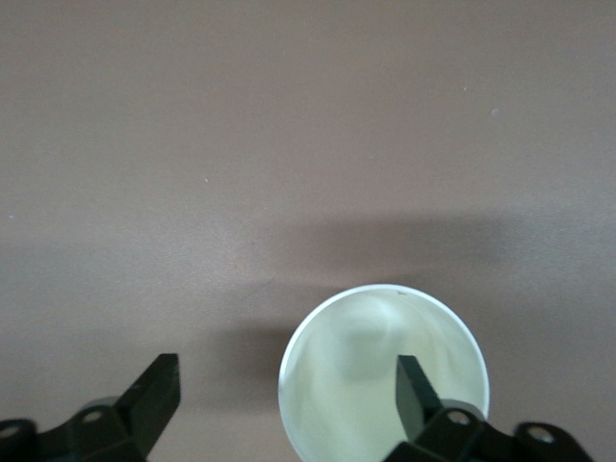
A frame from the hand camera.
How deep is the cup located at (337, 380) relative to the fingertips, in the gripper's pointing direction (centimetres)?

The cup located at (337, 380) is 4.4 centimetres ahead.

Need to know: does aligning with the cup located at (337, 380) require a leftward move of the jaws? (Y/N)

N.

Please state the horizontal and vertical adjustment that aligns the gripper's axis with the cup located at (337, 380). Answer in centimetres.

Go 2.5 centimetres right and 2.4 centimetres down.

